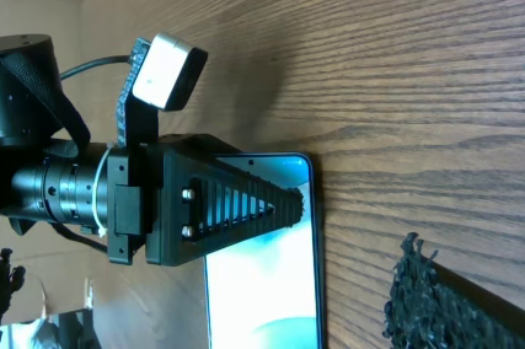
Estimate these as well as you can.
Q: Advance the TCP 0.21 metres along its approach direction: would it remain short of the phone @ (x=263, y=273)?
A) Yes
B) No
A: B
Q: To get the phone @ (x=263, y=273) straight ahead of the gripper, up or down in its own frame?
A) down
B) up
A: A
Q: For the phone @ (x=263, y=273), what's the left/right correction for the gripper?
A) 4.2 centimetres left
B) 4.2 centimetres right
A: B
